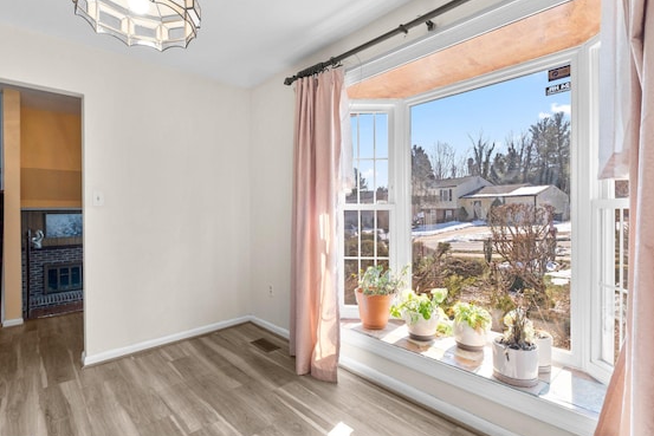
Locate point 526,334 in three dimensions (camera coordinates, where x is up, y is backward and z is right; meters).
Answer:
(-0.60, -1.69, 1.03)

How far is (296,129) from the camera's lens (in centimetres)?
255

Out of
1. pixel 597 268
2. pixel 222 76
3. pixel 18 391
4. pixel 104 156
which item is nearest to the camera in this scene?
pixel 597 268

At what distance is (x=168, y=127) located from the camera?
2861 mm

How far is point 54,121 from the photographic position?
3.78 metres

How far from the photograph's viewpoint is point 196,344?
2863 mm

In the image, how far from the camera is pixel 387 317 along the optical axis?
2.40 metres

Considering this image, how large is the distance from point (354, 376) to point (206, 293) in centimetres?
161

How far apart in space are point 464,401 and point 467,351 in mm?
286

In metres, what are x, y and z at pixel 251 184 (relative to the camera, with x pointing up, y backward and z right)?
(0.34, -3.39, -0.78)

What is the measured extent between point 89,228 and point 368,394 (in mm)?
2315

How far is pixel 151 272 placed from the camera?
9.21ft

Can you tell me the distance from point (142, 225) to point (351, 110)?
77.3 inches

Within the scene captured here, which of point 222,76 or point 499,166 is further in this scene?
point 222,76

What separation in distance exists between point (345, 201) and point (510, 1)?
1.62 m

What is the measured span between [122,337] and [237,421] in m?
1.41

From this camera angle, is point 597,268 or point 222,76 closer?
point 597,268

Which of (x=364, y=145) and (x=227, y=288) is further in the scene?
(x=227, y=288)

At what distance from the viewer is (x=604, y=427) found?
1.28 meters

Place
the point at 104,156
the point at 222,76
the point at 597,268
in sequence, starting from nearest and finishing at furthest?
1. the point at 597,268
2. the point at 104,156
3. the point at 222,76

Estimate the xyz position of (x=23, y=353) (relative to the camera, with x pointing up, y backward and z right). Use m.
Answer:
(-1.08, -2.68, -2.42)

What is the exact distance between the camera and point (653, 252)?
1054mm

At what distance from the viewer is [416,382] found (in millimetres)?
1981
